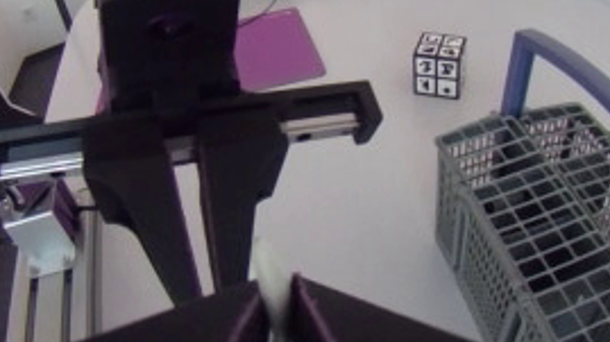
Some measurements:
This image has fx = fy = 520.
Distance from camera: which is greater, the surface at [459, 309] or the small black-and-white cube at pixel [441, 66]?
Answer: the small black-and-white cube at pixel [441, 66]
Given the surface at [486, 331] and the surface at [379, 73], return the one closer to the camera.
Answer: the surface at [486, 331]
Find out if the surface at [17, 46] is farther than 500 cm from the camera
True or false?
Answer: false
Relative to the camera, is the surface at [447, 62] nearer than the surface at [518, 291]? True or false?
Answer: false
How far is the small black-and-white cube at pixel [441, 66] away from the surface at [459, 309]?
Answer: 31.9 cm
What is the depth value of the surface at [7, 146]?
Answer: 17.8 cm
